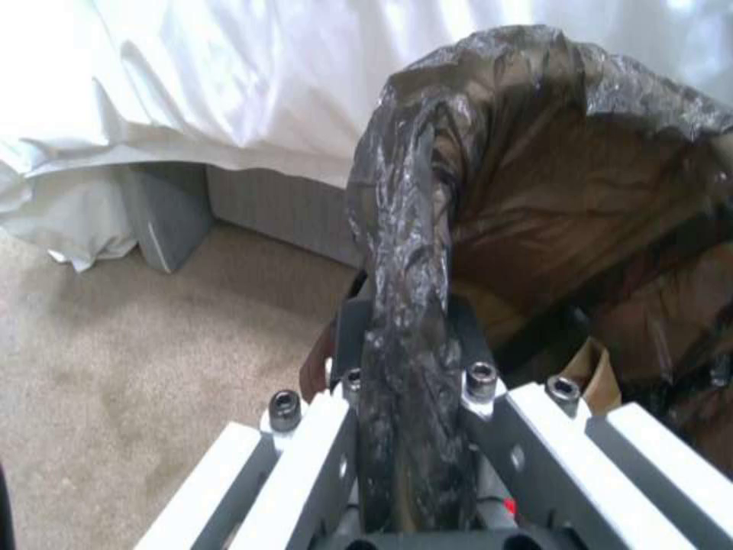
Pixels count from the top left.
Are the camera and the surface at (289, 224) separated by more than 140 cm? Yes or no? No
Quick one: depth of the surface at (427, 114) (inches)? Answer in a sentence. Measured from the camera, the surface at (427, 114) is 4.5 in away.
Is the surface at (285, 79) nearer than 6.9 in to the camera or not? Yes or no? No
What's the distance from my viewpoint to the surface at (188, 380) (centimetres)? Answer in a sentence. From the viewpoint of this photo, the surface at (188, 380) is 57.5 cm away.
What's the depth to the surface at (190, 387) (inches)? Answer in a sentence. Looking through the camera, the surface at (190, 387) is about 22.4 in away.
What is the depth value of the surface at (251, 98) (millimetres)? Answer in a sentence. The range from the camera to the surface at (251, 98) is 387 mm.
